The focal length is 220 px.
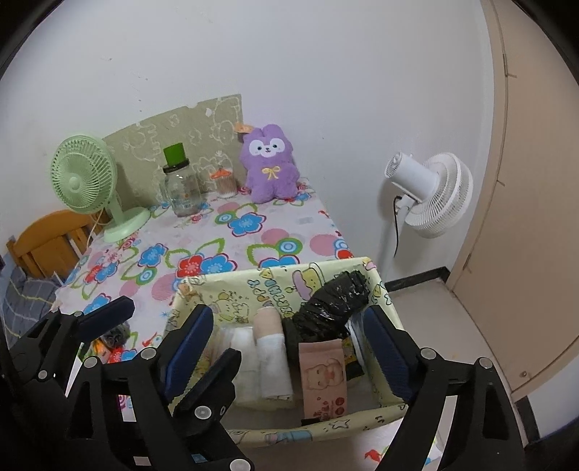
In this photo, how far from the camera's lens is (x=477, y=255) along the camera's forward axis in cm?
85.3

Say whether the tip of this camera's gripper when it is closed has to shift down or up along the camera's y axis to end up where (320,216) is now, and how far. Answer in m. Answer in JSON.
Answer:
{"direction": "up", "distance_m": 0.106}

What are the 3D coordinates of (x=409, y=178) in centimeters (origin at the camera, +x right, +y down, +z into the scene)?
(34.6, -19.9, 54.5)

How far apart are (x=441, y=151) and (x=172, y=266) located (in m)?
0.978

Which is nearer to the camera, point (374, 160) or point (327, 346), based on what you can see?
point (327, 346)

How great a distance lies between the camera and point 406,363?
0.067m

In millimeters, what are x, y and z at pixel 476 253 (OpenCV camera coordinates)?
(992, 27, 864)

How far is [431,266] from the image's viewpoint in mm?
1112

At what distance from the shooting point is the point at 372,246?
914mm

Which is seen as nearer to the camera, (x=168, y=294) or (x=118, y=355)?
(x=118, y=355)

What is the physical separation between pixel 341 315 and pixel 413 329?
1.055 metres

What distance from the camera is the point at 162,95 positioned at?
0.452m

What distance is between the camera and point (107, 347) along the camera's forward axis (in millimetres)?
231

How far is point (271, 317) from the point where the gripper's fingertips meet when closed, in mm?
93

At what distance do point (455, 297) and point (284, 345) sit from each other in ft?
4.525

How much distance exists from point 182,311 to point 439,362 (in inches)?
8.12

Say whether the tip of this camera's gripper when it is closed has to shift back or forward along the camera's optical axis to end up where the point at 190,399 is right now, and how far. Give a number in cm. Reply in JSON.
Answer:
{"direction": "back", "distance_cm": 6.1}

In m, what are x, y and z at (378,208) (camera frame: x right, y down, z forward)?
(0.349, -0.154, 0.801)

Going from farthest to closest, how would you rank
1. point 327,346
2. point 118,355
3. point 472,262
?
point 472,262
point 118,355
point 327,346

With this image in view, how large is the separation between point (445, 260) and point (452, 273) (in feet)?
0.308

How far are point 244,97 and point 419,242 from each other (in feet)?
3.213

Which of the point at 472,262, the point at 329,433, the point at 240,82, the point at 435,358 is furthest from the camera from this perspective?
the point at 472,262

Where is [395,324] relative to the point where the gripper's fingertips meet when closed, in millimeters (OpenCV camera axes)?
(84, 23, 25)

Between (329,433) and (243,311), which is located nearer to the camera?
(329,433)

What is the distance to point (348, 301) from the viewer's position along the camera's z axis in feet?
0.639

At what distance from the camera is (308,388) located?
0.550 feet

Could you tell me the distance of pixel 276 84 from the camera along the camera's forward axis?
1.639 ft
